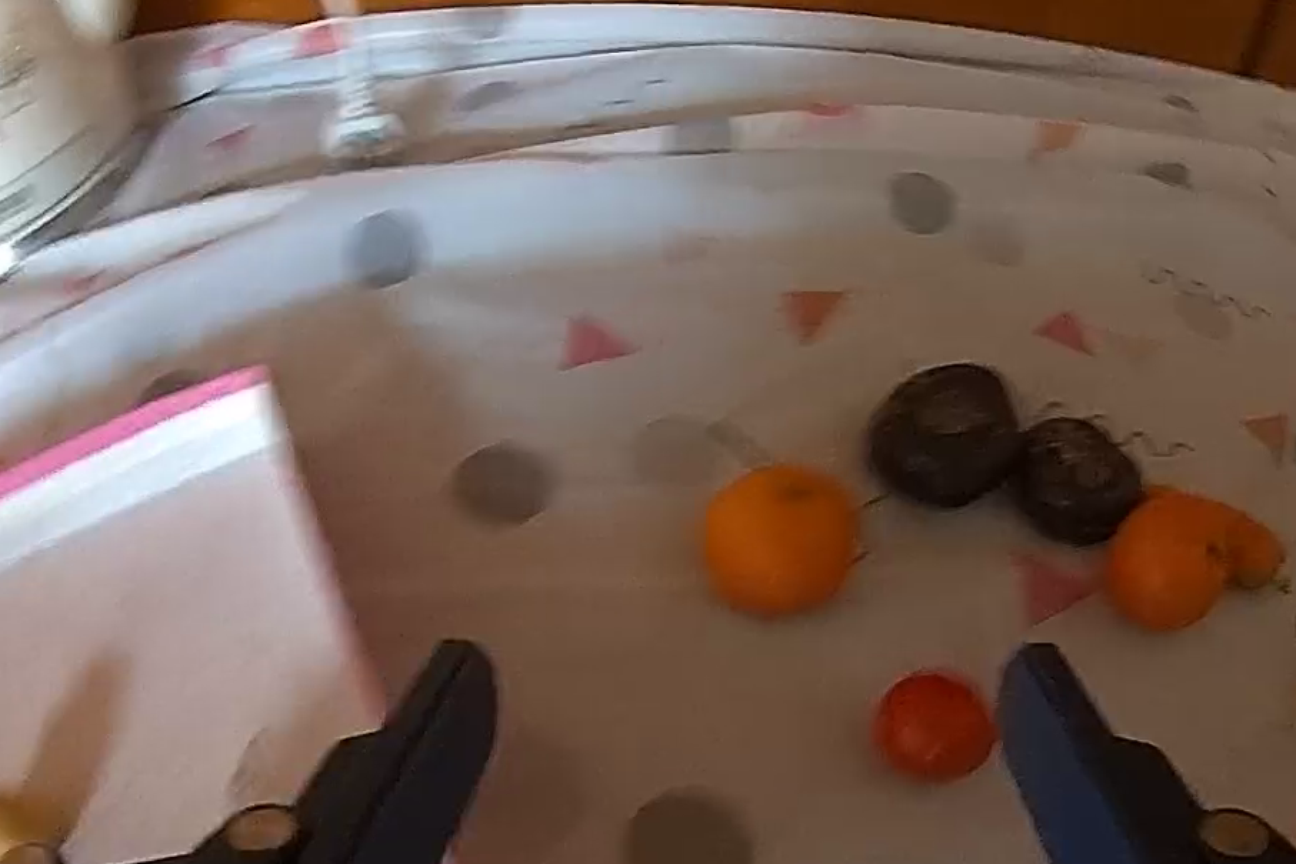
In top-left-origin pixel coordinates, would checking whether the y of the white ceramic kettle exceeds the y of the dark wrinkled fruit located at column 946, row 437 return true?
Answer: No.
After rotating the photo 90 degrees clockwise, is the white ceramic kettle lower or higher than the dark wrinkled fruit located at column 946, row 437?
Answer: Higher.
Which horizontal direction in the camera image points from the dark wrinkled fruit located at column 946, row 437 toward the white ceramic kettle: right or left?
Answer: Left.
